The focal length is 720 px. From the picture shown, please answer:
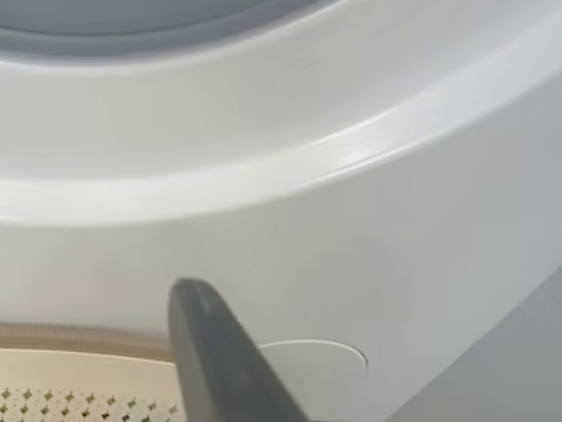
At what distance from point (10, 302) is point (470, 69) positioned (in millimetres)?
234

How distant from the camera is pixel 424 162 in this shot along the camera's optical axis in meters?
0.336

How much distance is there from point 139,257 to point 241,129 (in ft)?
0.266

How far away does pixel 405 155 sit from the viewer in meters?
0.330

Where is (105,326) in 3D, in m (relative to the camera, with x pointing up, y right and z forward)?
(-0.064, -0.092, 0.380)

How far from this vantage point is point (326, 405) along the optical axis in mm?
523

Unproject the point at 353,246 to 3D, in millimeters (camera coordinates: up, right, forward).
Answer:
(-17, 33, 375)

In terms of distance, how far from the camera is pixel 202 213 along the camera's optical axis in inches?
12.88

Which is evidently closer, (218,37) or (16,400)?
(218,37)

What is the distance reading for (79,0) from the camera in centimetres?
25.3

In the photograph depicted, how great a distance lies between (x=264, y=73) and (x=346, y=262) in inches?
4.87

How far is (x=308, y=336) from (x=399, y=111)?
165 mm

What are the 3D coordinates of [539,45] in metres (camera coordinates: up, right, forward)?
(0.064, 0.095, 0.311)

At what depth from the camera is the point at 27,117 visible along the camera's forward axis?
0.277 metres

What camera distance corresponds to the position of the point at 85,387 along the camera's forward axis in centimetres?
39.2

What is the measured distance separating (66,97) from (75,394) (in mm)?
194

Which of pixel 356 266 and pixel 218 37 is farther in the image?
pixel 356 266

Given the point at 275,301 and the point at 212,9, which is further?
the point at 275,301

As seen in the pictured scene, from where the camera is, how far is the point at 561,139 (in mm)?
346

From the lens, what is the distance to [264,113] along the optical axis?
1.028 feet
